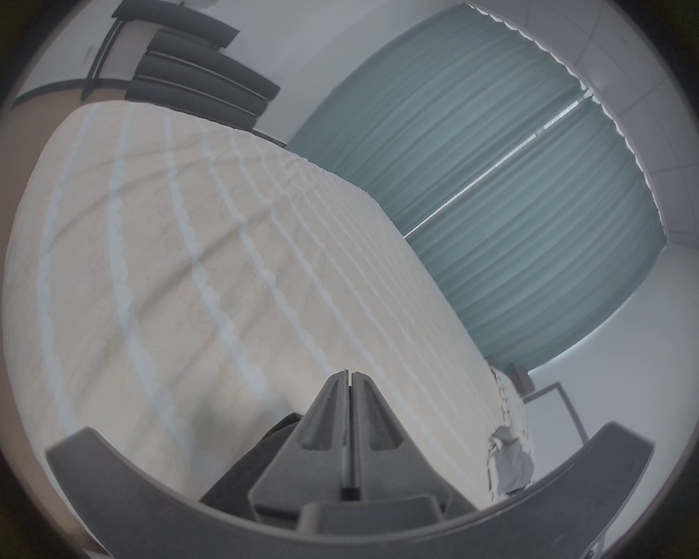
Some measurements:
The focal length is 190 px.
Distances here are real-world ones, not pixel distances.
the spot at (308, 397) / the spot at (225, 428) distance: 85 millimetres.
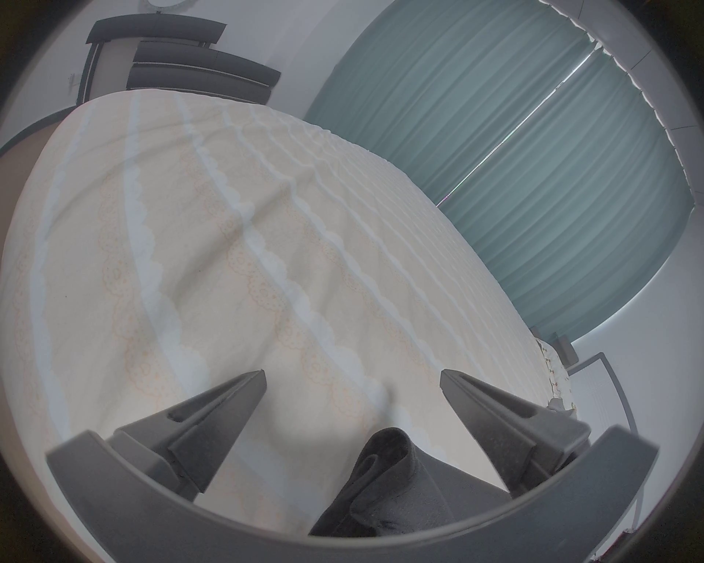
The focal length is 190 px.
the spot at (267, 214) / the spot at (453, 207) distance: 1520 millimetres.
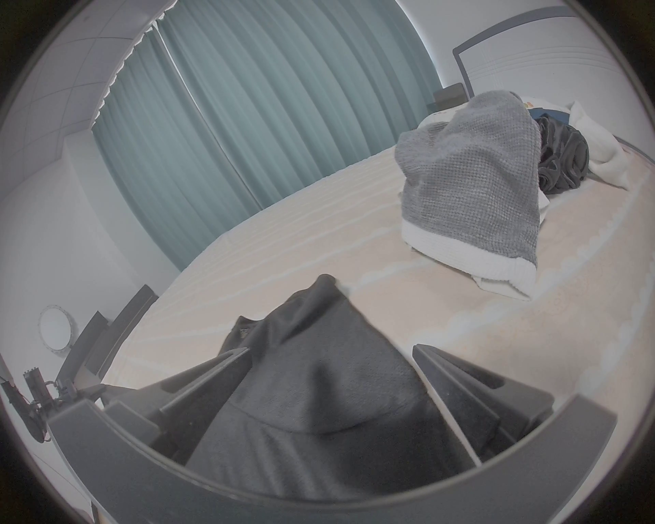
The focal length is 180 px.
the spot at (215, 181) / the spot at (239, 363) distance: 1765 millimetres.
